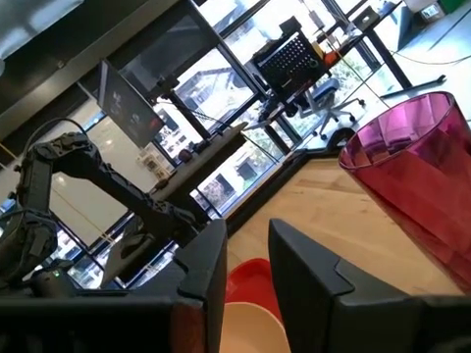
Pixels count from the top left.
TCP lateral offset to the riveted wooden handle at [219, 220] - No riveted wooden handle in view
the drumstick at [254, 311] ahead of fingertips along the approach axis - Not found
